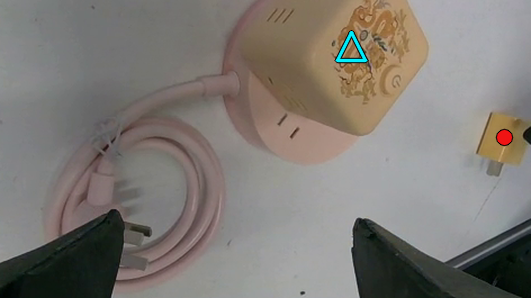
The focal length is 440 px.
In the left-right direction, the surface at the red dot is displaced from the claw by 0.229 m right.
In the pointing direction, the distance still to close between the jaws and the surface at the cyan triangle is 0.072 m.
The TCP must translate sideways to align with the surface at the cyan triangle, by 0.044 m right.
